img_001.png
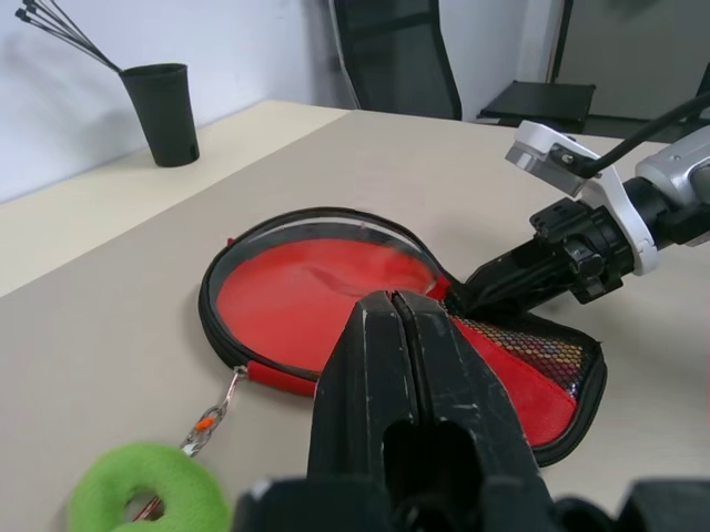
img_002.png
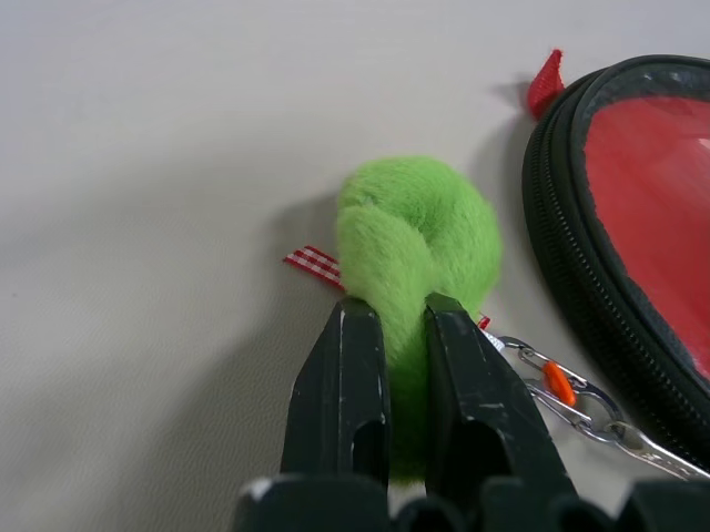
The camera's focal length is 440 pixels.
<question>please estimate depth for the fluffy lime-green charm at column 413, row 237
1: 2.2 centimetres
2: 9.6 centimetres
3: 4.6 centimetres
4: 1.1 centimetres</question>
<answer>2</answer>
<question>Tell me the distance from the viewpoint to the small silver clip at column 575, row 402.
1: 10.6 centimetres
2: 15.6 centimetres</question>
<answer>1</answer>
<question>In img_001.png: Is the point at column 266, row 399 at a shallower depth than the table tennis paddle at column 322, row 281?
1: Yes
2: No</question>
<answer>1</answer>
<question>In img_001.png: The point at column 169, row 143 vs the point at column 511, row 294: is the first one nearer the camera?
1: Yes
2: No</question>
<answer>2</answer>
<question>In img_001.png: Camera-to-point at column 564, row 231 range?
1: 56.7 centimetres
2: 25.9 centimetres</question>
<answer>2</answer>
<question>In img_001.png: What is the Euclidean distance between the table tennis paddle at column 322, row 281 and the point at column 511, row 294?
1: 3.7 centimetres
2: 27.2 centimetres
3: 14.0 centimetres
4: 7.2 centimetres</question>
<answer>3</answer>
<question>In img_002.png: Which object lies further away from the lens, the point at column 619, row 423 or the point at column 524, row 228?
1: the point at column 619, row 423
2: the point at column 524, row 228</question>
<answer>2</answer>
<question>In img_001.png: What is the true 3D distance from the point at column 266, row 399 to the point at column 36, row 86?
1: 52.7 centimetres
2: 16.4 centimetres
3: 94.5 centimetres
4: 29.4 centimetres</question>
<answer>1</answer>
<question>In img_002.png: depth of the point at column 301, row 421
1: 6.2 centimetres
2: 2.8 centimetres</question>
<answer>1</answer>
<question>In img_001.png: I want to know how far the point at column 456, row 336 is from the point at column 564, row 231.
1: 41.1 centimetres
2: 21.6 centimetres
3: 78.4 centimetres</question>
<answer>2</answer>
